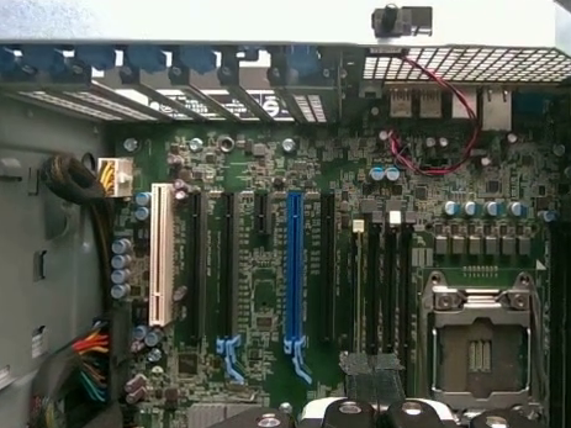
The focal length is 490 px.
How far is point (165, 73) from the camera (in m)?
0.204
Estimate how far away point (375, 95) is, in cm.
28.5
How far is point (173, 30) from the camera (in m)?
0.158
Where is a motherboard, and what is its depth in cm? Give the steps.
Location: (280, 251)
Endpoints: (113, 289), (548, 249)
Size in the image = √((548 - 113)² + (289 - 249)²) = 437 px
Real size ≈ 27.3 cm
Depth = focal length · real size / size in the image = 490 · 27.3 / 437 = 30.6 cm
